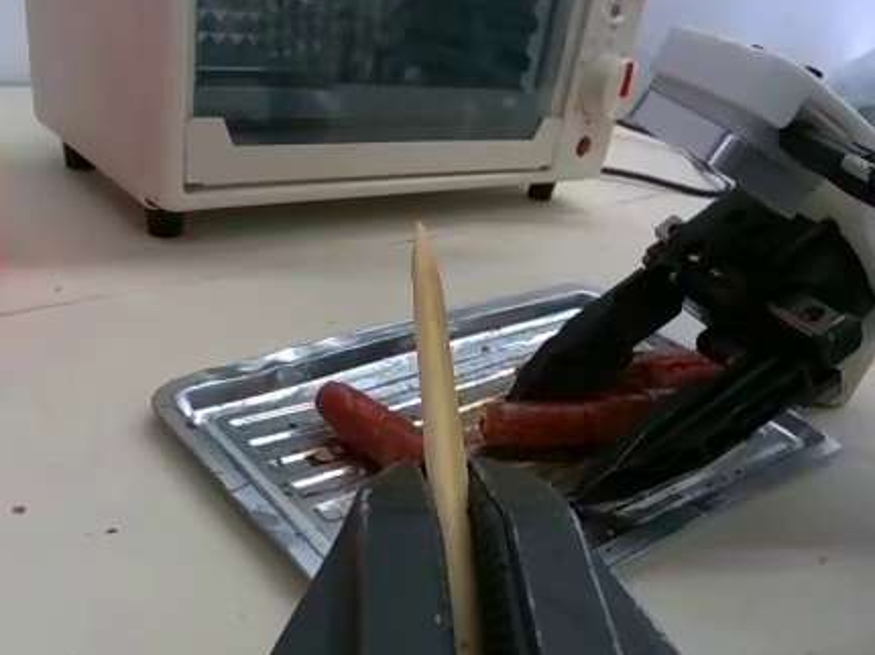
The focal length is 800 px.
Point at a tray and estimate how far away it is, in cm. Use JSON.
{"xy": [247, 420], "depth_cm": 27.1}
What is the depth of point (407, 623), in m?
0.065
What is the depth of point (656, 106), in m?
0.225
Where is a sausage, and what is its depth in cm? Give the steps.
Position in the image: (359, 420)
Opposite edges: (355, 447), (384, 405)
Apparent span = sqrt((384 - 355)**2 + (447 - 405)**2) = 51 px
Physical span ~ 1.6 cm
Distance = focal length * physical span / apparent span = 800 * 1.6 / 51 = 25.1 cm
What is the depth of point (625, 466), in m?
0.244
